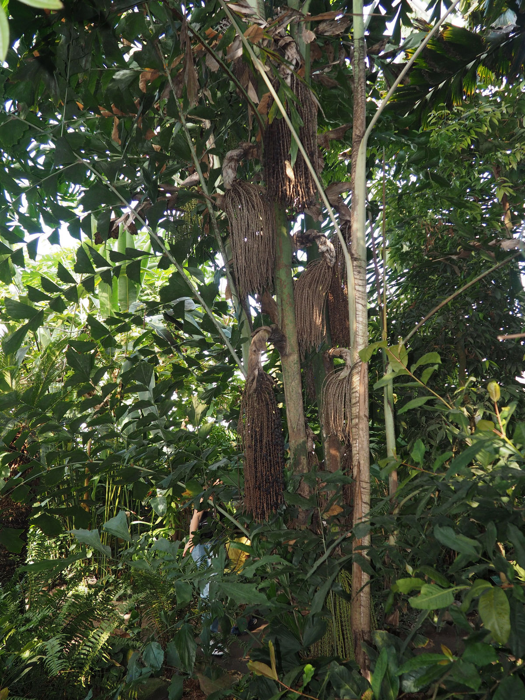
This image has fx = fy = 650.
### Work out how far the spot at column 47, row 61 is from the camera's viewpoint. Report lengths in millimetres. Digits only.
4458

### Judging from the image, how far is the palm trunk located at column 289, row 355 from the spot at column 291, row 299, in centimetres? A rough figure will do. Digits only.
43

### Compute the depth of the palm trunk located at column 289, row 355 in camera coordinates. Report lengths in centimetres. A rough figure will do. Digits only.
484

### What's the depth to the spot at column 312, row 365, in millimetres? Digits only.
5370

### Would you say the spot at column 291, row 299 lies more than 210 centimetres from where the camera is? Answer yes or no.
yes

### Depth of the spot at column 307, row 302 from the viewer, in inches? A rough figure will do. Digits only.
194

